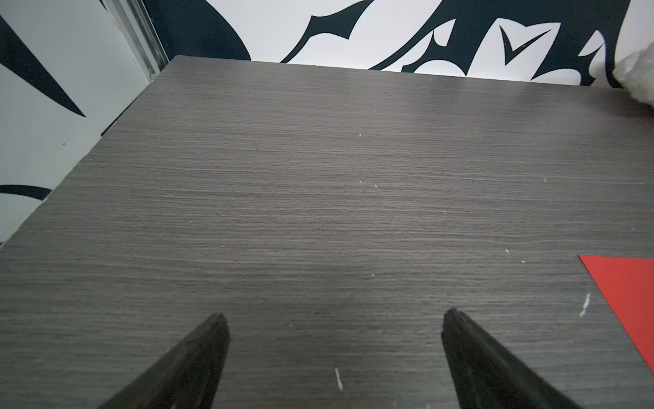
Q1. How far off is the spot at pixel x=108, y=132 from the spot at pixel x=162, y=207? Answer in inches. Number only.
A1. 5.6

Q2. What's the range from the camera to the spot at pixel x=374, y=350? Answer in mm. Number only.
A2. 143

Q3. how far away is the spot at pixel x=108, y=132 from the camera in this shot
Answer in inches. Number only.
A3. 10.0

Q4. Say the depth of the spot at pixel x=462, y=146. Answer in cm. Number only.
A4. 27.7

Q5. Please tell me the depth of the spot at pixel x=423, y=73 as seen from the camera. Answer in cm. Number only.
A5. 40.0

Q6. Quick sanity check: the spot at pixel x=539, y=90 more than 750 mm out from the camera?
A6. no

